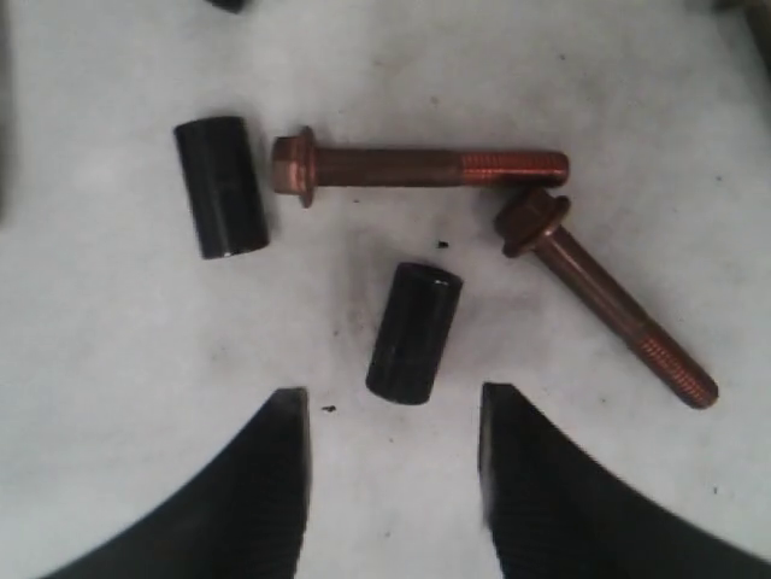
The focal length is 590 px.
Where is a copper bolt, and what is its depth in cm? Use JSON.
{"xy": [306, 165], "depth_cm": 13.8}
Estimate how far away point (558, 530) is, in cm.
7.2
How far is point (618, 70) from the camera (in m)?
0.143
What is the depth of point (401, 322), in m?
0.141
